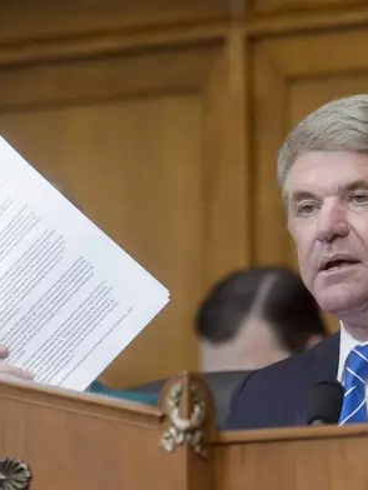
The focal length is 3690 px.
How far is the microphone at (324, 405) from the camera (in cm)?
359.3
